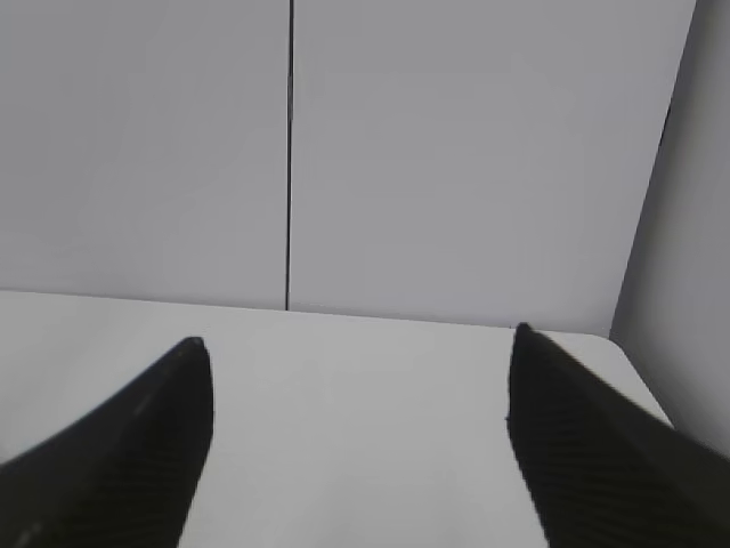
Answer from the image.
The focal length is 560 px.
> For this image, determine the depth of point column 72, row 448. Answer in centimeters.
About 7.8 cm
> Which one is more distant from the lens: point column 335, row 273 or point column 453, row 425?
Point column 335, row 273
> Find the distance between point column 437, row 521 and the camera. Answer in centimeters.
About 41.0 cm
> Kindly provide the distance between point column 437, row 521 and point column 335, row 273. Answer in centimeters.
About 32.9 cm
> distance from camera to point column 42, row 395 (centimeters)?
About 50.5 cm
